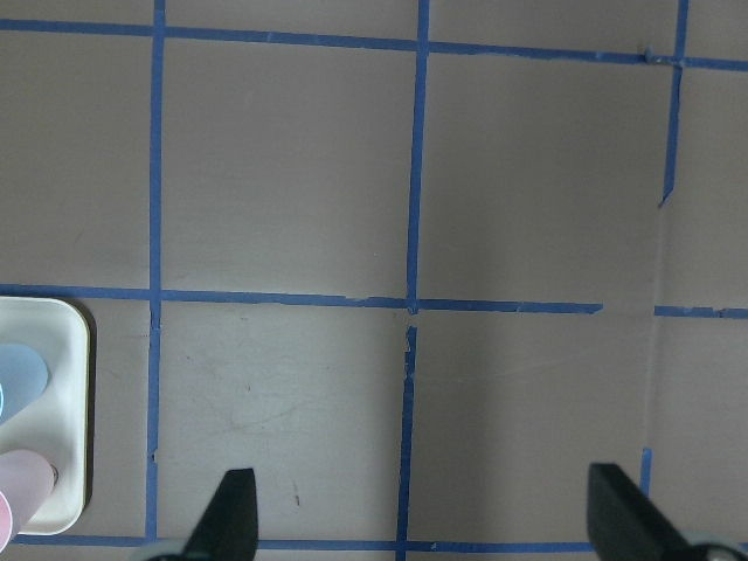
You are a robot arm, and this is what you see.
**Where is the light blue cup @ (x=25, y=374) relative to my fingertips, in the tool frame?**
left 31.6 cm, down 5.5 cm, forward 29.5 cm

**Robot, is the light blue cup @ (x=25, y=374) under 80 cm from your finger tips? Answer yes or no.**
yes

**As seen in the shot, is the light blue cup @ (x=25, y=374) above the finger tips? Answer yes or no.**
yes

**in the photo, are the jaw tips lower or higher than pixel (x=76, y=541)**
higher

